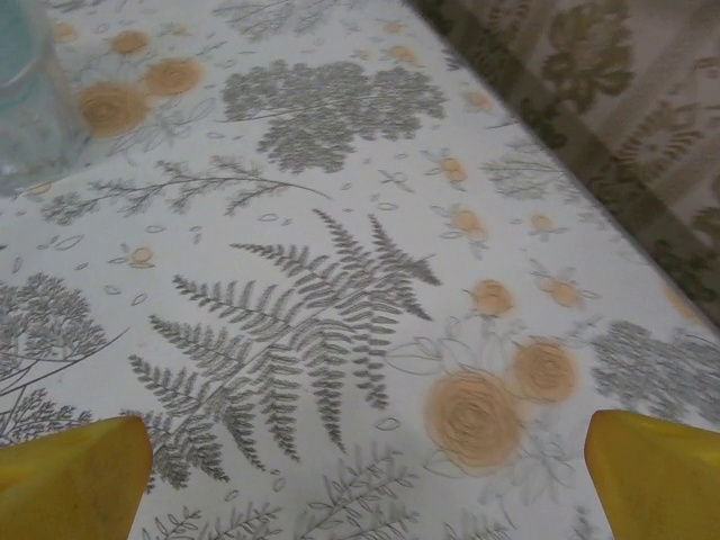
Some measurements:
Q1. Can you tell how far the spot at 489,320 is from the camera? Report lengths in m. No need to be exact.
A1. 0.20 m from the camera.

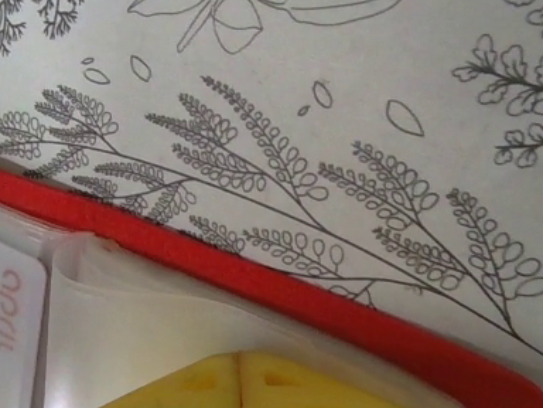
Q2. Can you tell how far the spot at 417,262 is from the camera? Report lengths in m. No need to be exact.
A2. 0.09 m from the camera.

